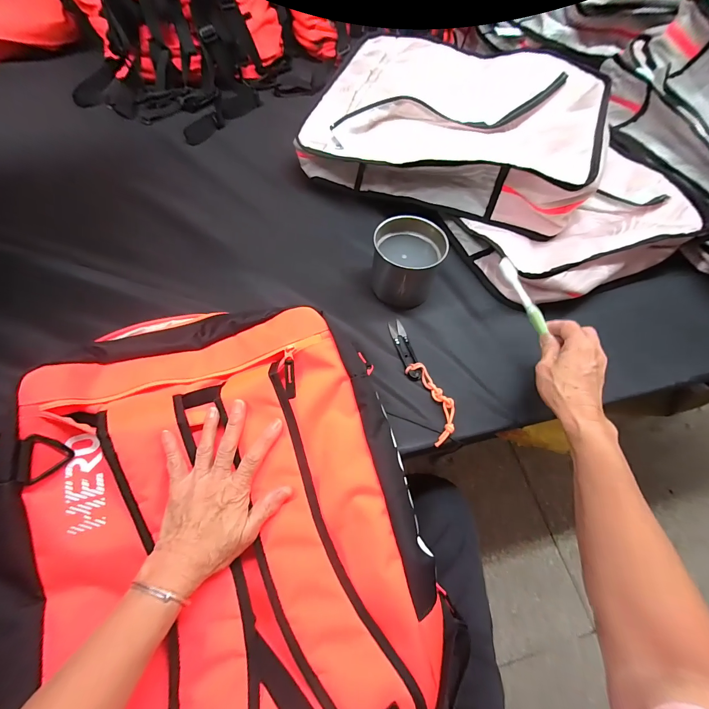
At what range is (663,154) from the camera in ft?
1.880

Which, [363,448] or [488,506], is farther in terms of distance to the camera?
[488,506]

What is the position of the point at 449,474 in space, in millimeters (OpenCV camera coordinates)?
(322, 408, 1109)

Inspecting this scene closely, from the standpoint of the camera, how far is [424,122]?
58.5 centimetres

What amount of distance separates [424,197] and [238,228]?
336 millimetres

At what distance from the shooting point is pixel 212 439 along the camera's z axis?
14.31 inches

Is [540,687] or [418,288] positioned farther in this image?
[540,687]

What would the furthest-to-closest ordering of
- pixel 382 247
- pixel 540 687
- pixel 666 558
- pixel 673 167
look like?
1. pixel 540 687
2. pixel 673 167
3. pixel 382 247
4. pixel 666 558

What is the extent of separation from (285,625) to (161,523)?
162mm

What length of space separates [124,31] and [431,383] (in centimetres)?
95.3

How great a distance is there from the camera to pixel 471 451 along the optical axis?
1.167 m

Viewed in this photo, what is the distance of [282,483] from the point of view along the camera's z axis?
0.359 m

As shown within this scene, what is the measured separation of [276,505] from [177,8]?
101.2 cm

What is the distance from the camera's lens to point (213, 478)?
1.124ft

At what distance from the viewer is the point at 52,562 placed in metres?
0.326

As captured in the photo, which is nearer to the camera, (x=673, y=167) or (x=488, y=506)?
(x=673, y=167)

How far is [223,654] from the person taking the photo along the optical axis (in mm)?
310

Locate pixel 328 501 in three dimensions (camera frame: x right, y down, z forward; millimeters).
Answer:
(-29, 163, 361)

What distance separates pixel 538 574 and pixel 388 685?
0.918 metres

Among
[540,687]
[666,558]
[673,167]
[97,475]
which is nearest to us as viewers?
[666,558]

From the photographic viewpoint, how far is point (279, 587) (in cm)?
33.1

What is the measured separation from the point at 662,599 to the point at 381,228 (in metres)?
0.486

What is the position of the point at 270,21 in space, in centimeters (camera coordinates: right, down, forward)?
(-20.7, -81.4, 79.9)
